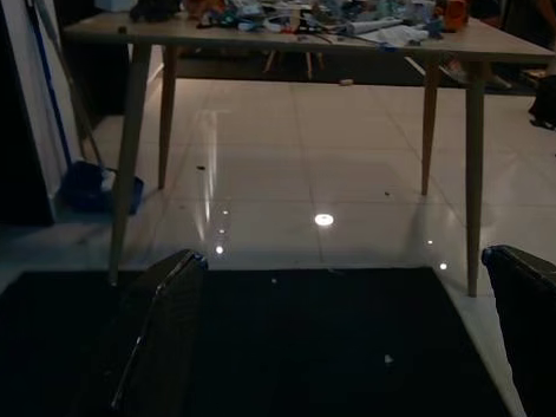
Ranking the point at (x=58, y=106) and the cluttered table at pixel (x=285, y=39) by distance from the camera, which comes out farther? point at (x=58, y=106)
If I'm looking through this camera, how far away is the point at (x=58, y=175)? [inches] 66.4
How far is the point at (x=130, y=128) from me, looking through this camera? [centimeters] 124.3
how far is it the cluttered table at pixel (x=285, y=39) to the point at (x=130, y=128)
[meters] 0.451
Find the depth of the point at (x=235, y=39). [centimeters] 108.6
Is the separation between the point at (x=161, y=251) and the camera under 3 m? yes
